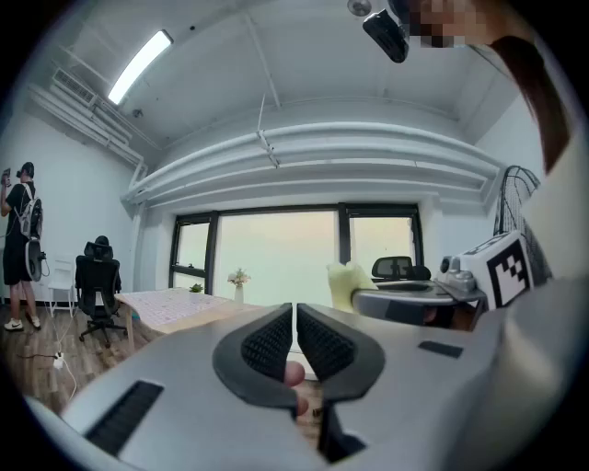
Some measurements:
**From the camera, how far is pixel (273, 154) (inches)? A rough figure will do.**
42 inches

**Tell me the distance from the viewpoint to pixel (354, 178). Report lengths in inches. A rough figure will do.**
48 inches

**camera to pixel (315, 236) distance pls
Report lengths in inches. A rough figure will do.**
61 inches

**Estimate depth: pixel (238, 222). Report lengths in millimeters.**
1821 millimeters

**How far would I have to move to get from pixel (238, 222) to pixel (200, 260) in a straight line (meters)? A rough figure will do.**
0.90 meters

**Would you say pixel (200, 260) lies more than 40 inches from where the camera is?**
yes

